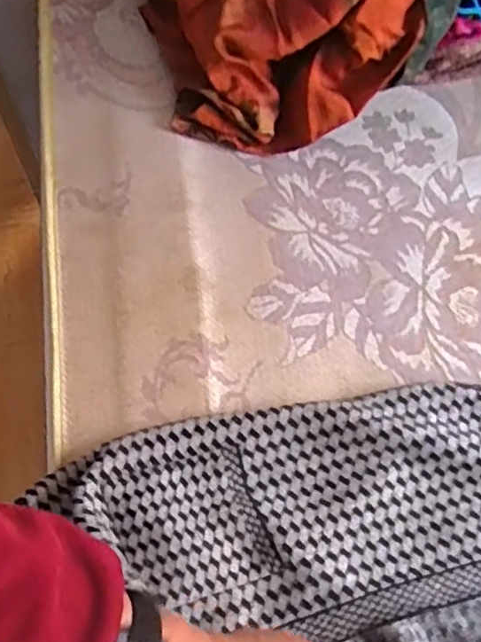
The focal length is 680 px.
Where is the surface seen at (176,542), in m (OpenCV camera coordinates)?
(-0.055, 0.191, 0.560)

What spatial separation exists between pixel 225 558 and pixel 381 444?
0.181 meters

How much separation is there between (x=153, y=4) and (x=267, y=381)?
0.496m

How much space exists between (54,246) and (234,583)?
40.6 cm

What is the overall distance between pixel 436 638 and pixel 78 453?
36.2cm

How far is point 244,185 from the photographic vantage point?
80.0 cm

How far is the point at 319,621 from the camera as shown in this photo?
0.545 meters

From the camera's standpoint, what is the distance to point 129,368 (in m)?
0.672

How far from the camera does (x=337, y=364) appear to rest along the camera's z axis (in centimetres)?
69.2

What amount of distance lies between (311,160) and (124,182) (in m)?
0.220

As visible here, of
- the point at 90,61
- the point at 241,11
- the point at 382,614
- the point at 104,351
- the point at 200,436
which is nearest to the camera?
the point at 382,614

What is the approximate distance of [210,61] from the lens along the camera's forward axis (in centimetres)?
78.3

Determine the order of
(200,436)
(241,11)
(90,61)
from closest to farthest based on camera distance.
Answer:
(200,436)
(241,11)
(90,61)

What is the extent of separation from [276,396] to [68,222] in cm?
30.9

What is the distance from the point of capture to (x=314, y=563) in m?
0.565

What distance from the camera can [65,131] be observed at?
82.2 centimetres

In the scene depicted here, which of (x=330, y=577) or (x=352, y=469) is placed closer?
(x=330, y=577)

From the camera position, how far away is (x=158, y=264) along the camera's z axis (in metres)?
0.735

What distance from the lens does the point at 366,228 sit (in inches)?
30.79

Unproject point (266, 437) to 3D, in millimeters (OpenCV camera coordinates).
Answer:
(24, 112, 628)

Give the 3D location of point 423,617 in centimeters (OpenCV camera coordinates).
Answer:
(15.9, 25.8, 55.8)

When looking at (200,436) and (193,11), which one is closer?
(200,436)

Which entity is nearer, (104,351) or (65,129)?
(104,351)
